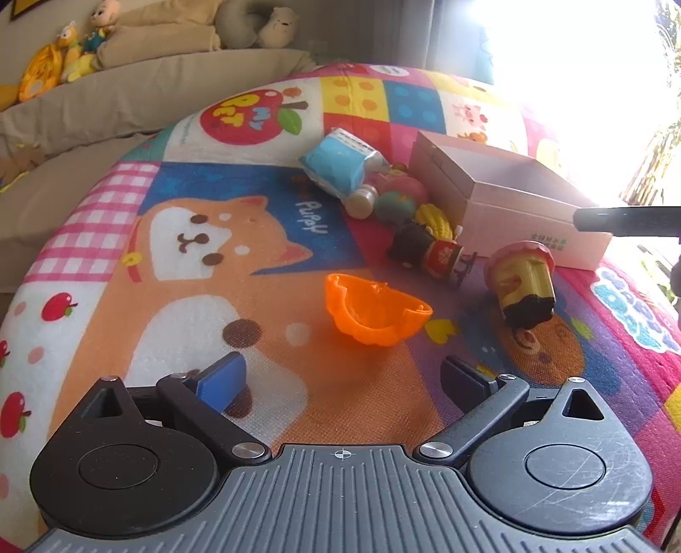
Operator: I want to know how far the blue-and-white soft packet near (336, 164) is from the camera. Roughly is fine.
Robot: around 315 millimeters
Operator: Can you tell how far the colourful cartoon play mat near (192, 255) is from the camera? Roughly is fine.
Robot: around 230 millimeters
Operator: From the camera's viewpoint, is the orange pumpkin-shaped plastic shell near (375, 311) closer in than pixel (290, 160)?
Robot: yep
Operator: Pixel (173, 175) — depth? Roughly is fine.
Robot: around 308 millimeters
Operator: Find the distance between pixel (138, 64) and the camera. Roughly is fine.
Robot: around 737 millimeters
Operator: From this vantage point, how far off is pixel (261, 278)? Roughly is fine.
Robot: around 219 millimeters
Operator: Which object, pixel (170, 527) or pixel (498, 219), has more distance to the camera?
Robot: pixel (498, 219)
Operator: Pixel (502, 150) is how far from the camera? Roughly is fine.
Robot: around 391 millimeters
